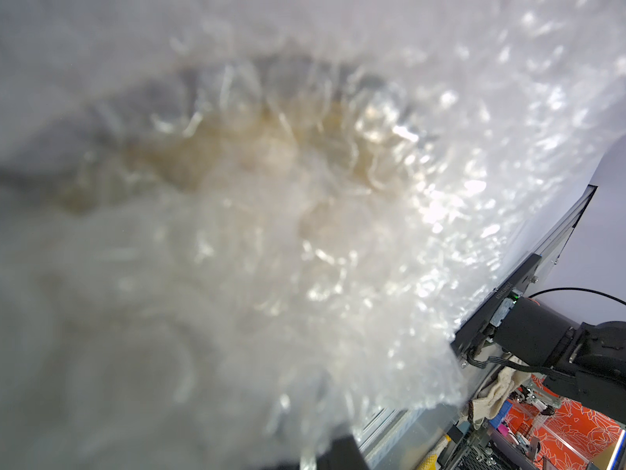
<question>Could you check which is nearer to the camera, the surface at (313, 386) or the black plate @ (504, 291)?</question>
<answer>For the surface at (313, 386) versus the black plate @ (504, 291), closer to the camera is the surface at (313, 386).</answer>
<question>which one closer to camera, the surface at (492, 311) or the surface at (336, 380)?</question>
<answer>Of the surface at (492, 311) and the surface at (336, 380), the one in front from the camera's view is the surface at (336, 380).</answer>
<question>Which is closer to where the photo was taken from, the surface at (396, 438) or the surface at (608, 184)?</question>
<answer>Of the surface at (396, 438) and the surface at (608, 184), the lower depth value goes to the surface at (396, 438).</answer>
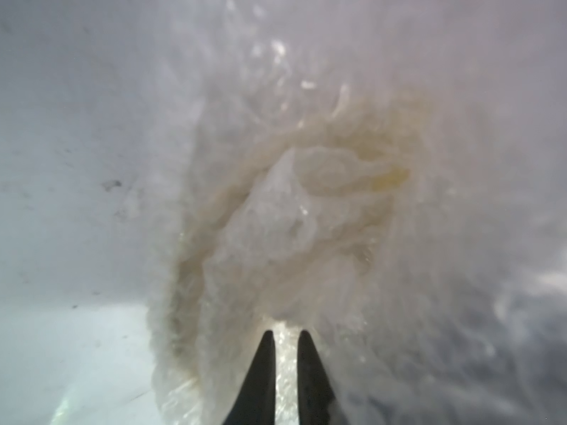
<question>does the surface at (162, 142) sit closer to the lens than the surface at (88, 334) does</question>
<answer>yes</answer>
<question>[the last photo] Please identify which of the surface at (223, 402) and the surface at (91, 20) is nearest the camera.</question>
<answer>In the depth comparison of the surface at (223, 402) and the surface at (91, 20), the closer one is the surface at (91, 20).</answer>
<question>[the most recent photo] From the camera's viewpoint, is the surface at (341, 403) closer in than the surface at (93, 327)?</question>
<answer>yes</answer>
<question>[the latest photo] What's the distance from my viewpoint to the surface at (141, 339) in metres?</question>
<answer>The z-distance from the camera to the surface at (141, 339) is 0.104 meters.</answer>
